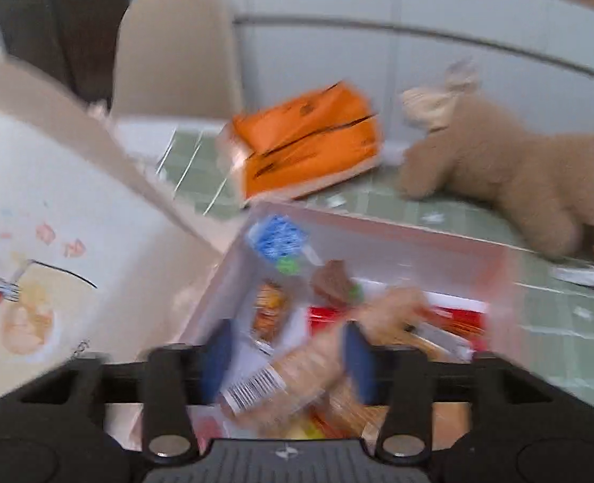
Find the barcode. Give the pixel, then the depth in centimeters.

column 277, row 381, 21.1 cm

What is the depth value of the blue-and-white wrapper?

28.5 cm.

Between the spot at pixel column 234, row 13 and the orange-printed packet seen at column 269, row 310, which is at greater depth?

The spot at pixel column 234, row 13.

Is the pink box seen at column 395, row 235 further away from the camera than the spot at pixel column 186, row 130? True or false?

False.

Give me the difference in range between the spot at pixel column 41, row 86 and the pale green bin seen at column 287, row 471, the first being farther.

Not in frame.

